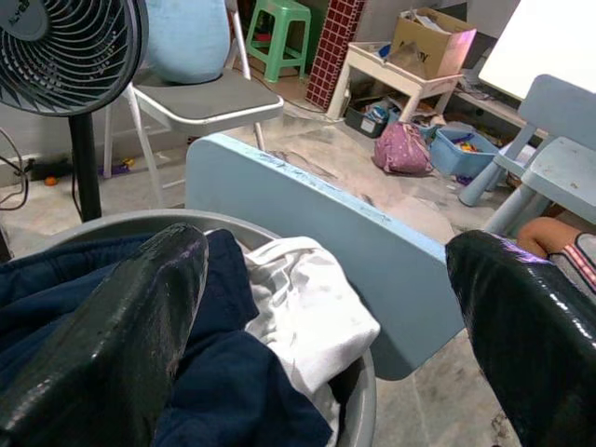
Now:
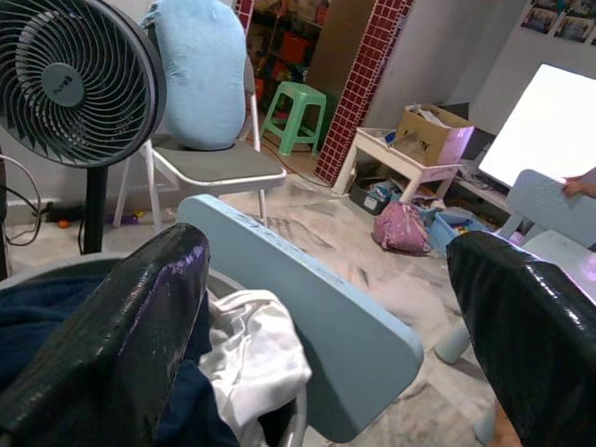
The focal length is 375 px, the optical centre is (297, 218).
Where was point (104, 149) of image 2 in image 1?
[85, 91]
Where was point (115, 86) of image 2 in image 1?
[85, 9]
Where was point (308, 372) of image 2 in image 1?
[377, 327]
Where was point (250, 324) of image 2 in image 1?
[293, 276]
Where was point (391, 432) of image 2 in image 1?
hidden
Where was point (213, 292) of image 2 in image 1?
[245, 245]
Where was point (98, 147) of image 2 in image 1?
[77, 89]
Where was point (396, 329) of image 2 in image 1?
hidden
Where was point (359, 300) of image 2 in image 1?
[411, 237]
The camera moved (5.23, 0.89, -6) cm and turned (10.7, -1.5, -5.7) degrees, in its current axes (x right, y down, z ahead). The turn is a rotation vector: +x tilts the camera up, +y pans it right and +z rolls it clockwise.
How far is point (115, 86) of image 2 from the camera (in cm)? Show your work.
Same point in image 1: (85, 9)
Lens distortion: small
Without the rotation = (85, 9) rotated by (-10.7, 1.5, 5.7) degrees = (131, 78)
Shift in x = 131 − 115 = 16 px
Pixels from centre = 131 − 297 = -166 px
Depth = (focal length × move right − pixels from centre × move ahead) ÷ shift = (375 × 5.23 − (-166) × (-6)) ÷ 16 = (1961.25 − 996) ÷ 16 = 965.25 ÷ 16 = 60.3 cm
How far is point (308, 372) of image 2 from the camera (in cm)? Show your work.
Same point in image 1: (377, 327)
Lens distortion: small
Without the rotation = (377, 327) rotated by (-10.7, 1.5, 5.7) degrees = (378, 418)
Shift in x = 378 − 308 = 70 px
Pixels from centre = 378 − 297 = 81 px
Depth = (focal length × move right − pixels from centre × move ahead) ÷ shift = (375 × 5.23 − 81 × (-6)) ÷ 70 = (1961.25 − (-486)) ÷ 70 = 2447.25 ÷ 70 = 35.0 cm
